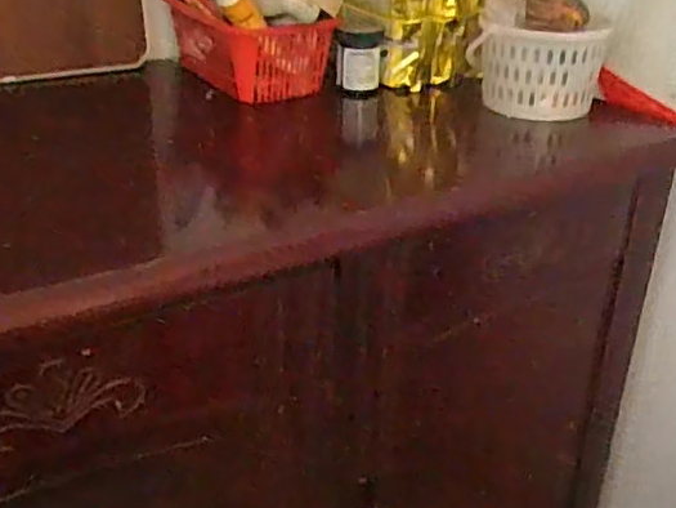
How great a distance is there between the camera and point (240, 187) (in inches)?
34.27

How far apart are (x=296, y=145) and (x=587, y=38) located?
1.081 ft

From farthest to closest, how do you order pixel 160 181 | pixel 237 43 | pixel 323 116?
pixel 160 181, pixel 323 116, pixel 237 43

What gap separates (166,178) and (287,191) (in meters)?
0.196

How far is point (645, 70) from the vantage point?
2.652 ft

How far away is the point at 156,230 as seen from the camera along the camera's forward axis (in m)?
0.991

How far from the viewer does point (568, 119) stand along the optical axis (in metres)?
0.784

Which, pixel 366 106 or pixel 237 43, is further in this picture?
pixel 366 106

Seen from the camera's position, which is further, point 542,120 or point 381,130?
point 381,130

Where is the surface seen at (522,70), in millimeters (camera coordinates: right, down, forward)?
(186, -186, 759)

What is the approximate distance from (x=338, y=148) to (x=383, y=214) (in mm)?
102

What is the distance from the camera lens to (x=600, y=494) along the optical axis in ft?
3.209

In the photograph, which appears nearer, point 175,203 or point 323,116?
point 323,116

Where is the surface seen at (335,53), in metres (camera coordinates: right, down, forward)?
(-0.003, -0.223, 0.837)

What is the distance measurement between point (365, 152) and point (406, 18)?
16.0 centimetres

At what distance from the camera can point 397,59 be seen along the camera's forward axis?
84.9 centimetres

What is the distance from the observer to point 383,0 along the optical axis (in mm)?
840

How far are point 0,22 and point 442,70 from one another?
51.3 centimetres

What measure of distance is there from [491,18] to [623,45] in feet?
0.542

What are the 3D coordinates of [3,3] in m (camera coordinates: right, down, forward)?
(-0.379, -0.284, 0.861)

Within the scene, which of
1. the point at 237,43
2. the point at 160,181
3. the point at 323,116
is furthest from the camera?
the point at 160,181

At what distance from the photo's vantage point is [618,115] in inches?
31.40

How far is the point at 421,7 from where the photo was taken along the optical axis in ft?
2.737
